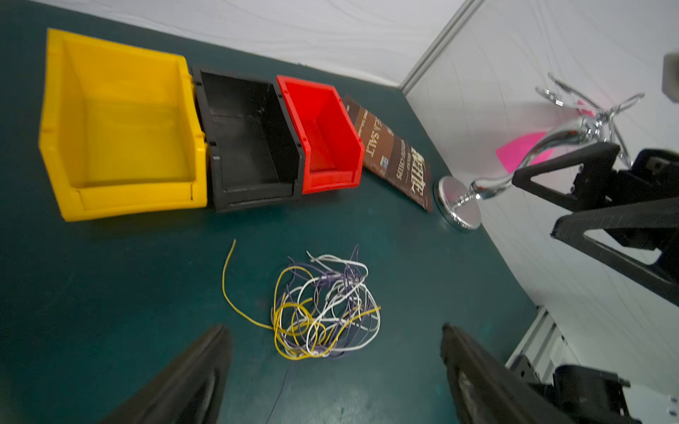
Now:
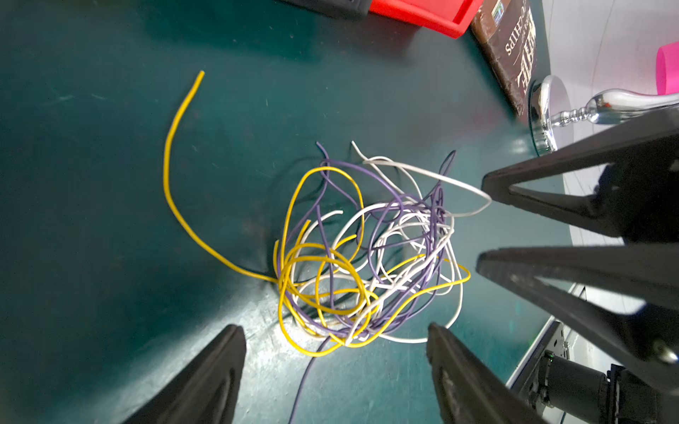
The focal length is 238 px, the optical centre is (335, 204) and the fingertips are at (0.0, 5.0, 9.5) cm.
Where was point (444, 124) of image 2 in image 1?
[365, 227]
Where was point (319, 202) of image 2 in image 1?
[291, 284]
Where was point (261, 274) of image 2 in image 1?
[266, 325]
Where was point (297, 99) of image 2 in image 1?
[276, 239]
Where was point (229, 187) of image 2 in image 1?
[248, 285]
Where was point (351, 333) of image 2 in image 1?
[312, 348]
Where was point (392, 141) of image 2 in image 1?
[330, 245]
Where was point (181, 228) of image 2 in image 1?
[230, 306]
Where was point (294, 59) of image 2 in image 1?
[273, 221]
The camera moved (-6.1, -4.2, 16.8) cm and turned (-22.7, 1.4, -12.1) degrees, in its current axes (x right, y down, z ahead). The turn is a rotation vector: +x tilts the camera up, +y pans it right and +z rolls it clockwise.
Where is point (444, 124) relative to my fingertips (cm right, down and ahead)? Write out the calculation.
Match in image 1: (365, 227)
Lens distortion: small
Without the rotation = (365, 227) rotated by (22.7, -1.4, 12.1) degrees = (365, 137)
Disparity in x = 365 - 444 = -79 px
Pixels from centre = 365 - 335 = 30 px
Depth = (focal length * move right - pixels from centre * move ahead) / disparity = (238 * (-6.1) - 30 * 16.8) / (-79) = (-1451.8 - 504) / (-79) = -1955.8 / (-79) = 24.8 cm
Right of the camera ~ 11.2 cm
Down from the camera ~ -7.8 cm
From the fingertips = (right, down, depth) - fingertips = (11.2, -7.8, 24.8) - (0.0, 5.0, 9.5) = (11.2, -12.8, 15.3) cm
Between the fingers? no
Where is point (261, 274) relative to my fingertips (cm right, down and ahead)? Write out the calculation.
Match in image 1: (266, 325)
Lens distortion: small, but non-square pixels can throw off triangulation
Depth by eye ~ 13.7 cm
Right of the camera ~ -4.3 cm
Down from the camera ~ 3.8 cm
From the fingertips = (right, down, depth) - fingertips = (-4.3, 3.8, 13.7) - (0.0, 5.0, 9.5) = (-4.3, -1.2, 4.2) cm
Between the fingers? no
